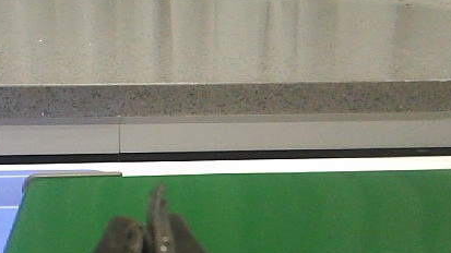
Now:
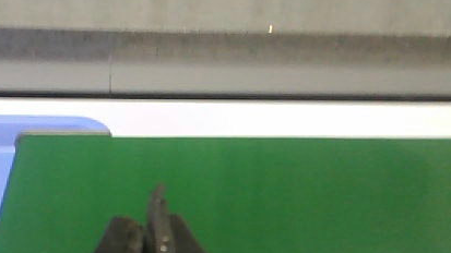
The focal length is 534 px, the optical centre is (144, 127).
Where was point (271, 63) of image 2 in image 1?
[280, 116]
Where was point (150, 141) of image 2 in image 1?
[162, 180]
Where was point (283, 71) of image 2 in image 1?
[293, 123]
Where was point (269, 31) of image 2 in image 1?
[276, 82]
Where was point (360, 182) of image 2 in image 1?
[387, 211]
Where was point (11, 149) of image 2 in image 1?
[18, 205]
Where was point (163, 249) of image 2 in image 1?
on the gripper
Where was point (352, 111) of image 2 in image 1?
[367, 162]
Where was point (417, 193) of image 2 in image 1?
[449, 219]
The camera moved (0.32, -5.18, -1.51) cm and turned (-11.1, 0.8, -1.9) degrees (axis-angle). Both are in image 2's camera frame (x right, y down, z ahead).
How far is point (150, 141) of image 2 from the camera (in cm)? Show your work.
Same point in image 1: (162, 180)
Lens distortion: small
With the camera's turn undone = (162, 180) rotated by (11.1, -0.8, 1.9) degrees = (154, 77)
Parallax in y = 77 - 141 = -64 px
Pixels from centre = 77 - 127 = -50 px
Depth = (focal length * move down - pixels from centre * move ahead) / parallax = (534 * (-5.18) - (-50) * (-1.51)) / (-64) = (-2766.12 - 75.5) / (-64) = -2841.62 / (-64) = 44.4 cm
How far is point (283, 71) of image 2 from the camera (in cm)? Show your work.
Same point in image 1: (293, 123)
Lens distortion: small
With the camera's turn undone = (293, 123) rotated by (11.1, -0.8, 1.9) degrees = (290, 23)
Parallax in y = 23 - 71 = -48 px
Pixels from centre = 23 - 127 = -104 px
Depth = (focal length * move down - pixels from centre * move ahead) / parallax = (534 * (-5.18) - (-104) * (-1.51)) / (-48) = (-2766.12 - 157.04) / (-48) = -2923.16 / (-48) = 60.9 cm
